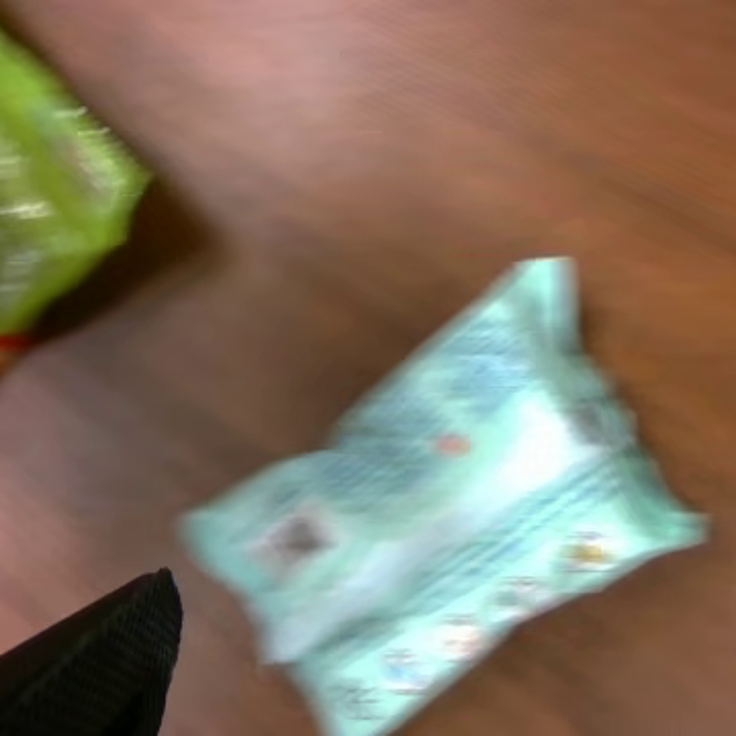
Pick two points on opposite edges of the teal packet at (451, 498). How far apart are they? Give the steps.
True size ≈ 12.5 cm
Endpoints: (257, 617), (615, 399)
Apparent size = √((615 - 257)² + (617 - 399)²) = 419 px
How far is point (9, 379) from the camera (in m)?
0.229
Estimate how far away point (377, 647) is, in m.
0.186
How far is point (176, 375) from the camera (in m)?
0.215
